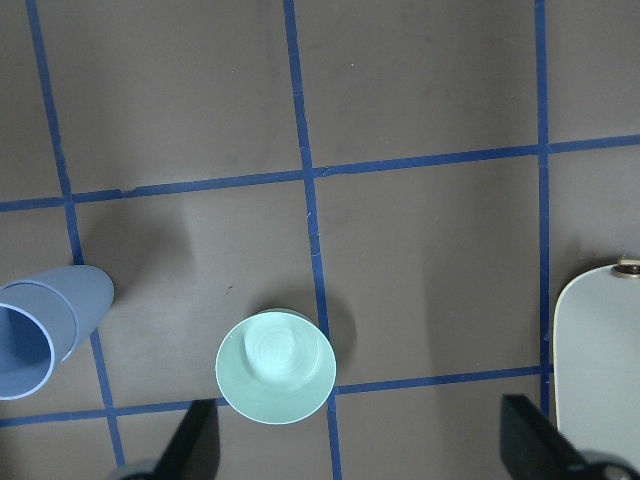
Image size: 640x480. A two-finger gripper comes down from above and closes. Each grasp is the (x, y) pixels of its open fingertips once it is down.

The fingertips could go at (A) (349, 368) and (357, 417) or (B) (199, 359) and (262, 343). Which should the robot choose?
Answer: B

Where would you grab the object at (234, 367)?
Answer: [[312, 364], [343, 370]]

